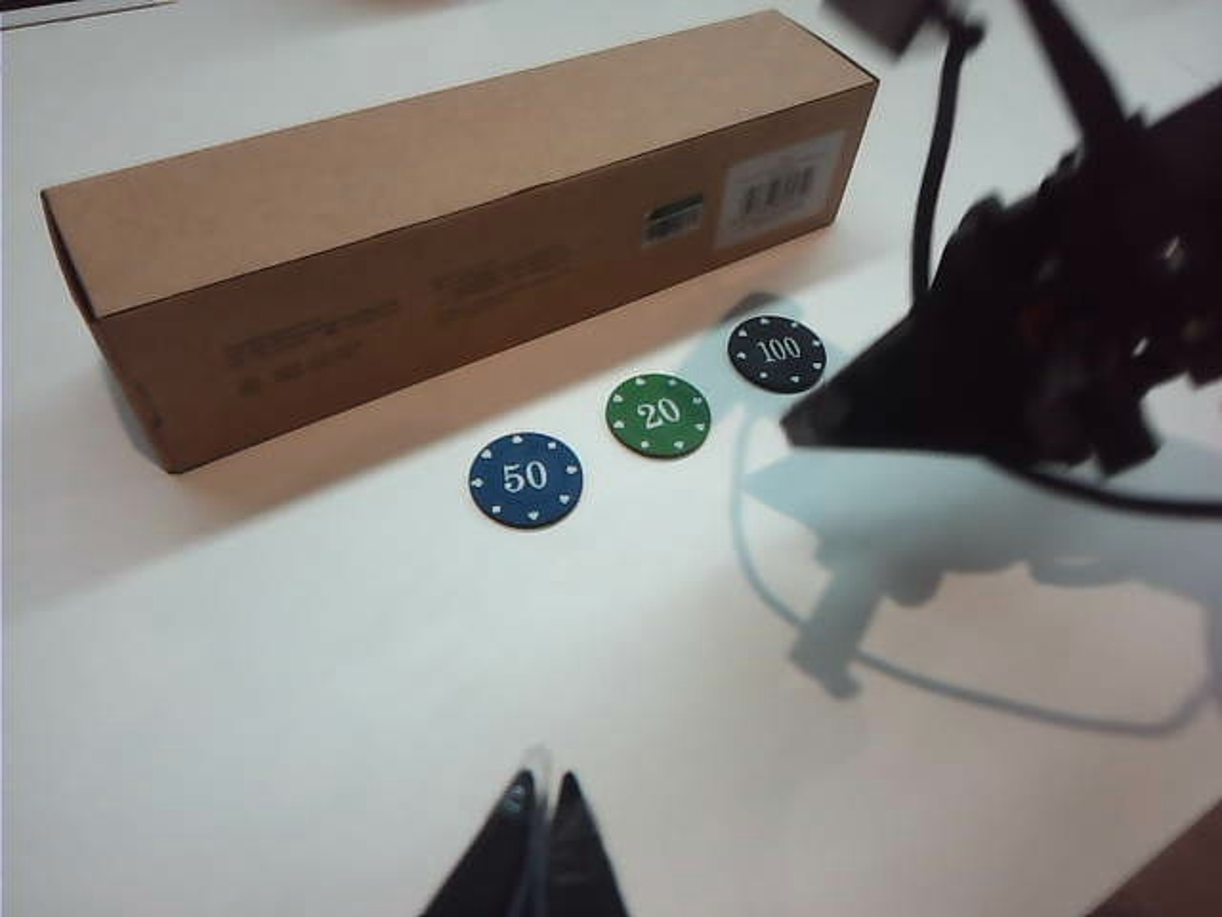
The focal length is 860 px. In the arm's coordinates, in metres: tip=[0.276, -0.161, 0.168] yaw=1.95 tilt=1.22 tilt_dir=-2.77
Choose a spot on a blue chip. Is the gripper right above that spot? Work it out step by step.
Blue chip: at (524, 478)
Going straight down, the gripper lands: below the picture
Error right in the picture ~ -0.022 m
Error up in the picture ~ 0.152 m
Picture right, in the arm's axes = (cos(yaw), sin(yaw)) = (cos(1.95), sin(1.95)) = (-0.370, 0.929)
Picture up, in the arm's axes = (-sin(yaw), cos(yaw)) = (-0.929, -0.370)
Move = error right * picture right + error up * picture up = -0.022 * (-0.370, 0.929) + 0.152 * (-0.929, -0.370) = (-0.133, -0.077) m
Target = tip + move = (0.276, -0.161) + (-0.133, -0.077) = (0.143, -0.238) m
Length of the move = sqrt((-0.133)**2 + (-0.077)**2) = 0.154 m
Lined up (within 0.02 m)? 0.154 >= 0.02, so no
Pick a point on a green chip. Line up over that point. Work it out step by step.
Green chip: at (659, 419)
Going straight down, the gripper lands: below the picture
Error right in the picture ~ 0.024 m
Error up in the picture ~ 0.183 m
Picture right, in the arm's axes = (cos(yaw), sin(yaw)) = (cos(1.95), sin(1.95)) = (-0.370, 0.929)
Picture up, in the arm's axes = (-sin(yaw), cos(yaw)) = (-0.929, -0.370)
Move = error right * picture right + error up * picture up = 0.024 * (-0.370, 0.929) + 0.183 * (-0.929, -0.370) = (-0.179, -0.045) m
Target = tip + move = (0.276, -0.161) + (-0.179, -0.045) = (0.097, -0.206) m
Length of the move = sqrt((-0.179)**2 + (-0.045)**2) = 0.185 m
Lined up already (within 0.02 m)? 0.185 >= 0.02, so no
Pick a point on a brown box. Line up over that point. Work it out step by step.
Brown box: at (270, 281)
Going straight down, the gripper lands: below the picture
Error right in the picture ~ -0.094 m
Error up in the picture ~ 0.168 m
Picture right, in the arm's axes = (cos(yaw), sin(yaw)) = (cos(1.95), sin(1.95)) = (-0.370, 0.929)
Picture up, in the arm's axes = (-sin(yaw), cos(yaw)) = (-0.929, -0.370)
Move = error right * picture right + error up * picture up = -0.094 * (-0.370, 0.929) + 0.168 * (-0.929, -0.370) = (-0.121, -0.149) m
Target = tip + move = (0.276, -0.161) + (-0.121, -0.149) = (0.155, -0.310) m
Length of the move = sqrt((-0.121)**2 + (-0.149)**2) = 0.192 m
Lined up already (within 0.02 m)? 0.192 >= 0.02, so no
